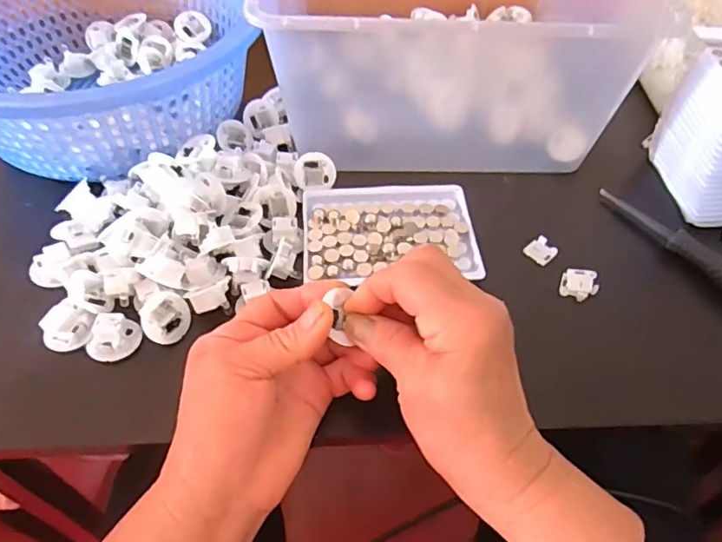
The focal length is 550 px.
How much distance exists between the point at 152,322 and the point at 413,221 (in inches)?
7.84

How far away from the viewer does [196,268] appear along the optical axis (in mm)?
384

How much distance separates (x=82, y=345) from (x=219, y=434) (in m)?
0.150

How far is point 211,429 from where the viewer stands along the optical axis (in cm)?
27.0

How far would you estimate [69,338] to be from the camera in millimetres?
362

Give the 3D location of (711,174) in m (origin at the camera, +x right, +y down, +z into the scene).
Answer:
(0.265, -0.073, 0.406)

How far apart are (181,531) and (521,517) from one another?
0.155 metres

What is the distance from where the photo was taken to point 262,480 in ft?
0.910

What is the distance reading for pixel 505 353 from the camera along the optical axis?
258mm

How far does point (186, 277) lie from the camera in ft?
1.253

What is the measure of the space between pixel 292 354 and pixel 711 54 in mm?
390

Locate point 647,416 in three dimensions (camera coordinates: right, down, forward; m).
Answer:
(0.180, 0.091, 0.338)

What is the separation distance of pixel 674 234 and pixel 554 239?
0.296 feet

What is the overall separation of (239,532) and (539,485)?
14.6 cm

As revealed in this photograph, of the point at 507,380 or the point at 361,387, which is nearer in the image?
the point at 507,380

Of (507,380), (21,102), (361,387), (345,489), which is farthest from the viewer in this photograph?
(345,489)

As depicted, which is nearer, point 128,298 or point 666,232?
point 128,298

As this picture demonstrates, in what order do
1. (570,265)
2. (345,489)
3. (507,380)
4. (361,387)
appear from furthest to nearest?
1. (345,489)
2. (570,265)
3. (361,387)
4. (507,380)

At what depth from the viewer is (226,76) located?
0.447 m

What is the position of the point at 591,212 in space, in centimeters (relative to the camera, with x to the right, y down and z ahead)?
(19.3, -4.9, 45.5)

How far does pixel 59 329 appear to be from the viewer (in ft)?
1.178

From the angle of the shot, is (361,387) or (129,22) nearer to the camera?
(361,387)

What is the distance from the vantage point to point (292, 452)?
0.967 ft
